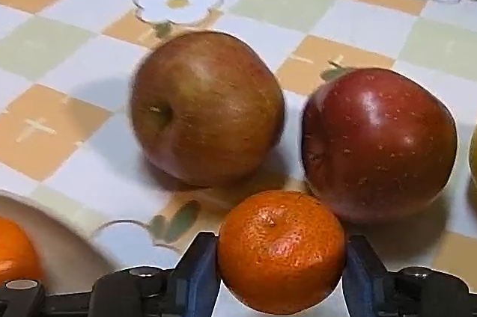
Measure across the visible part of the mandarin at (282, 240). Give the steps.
Actual span ≈ 3.3 cm
Edges: (278, 314), (285, 190)
Span in pixels = √((285 − 278)² + (314 − 190)²) = 124 px
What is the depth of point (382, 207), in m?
0.197
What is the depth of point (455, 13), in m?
0.363
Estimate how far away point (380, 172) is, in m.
0.192
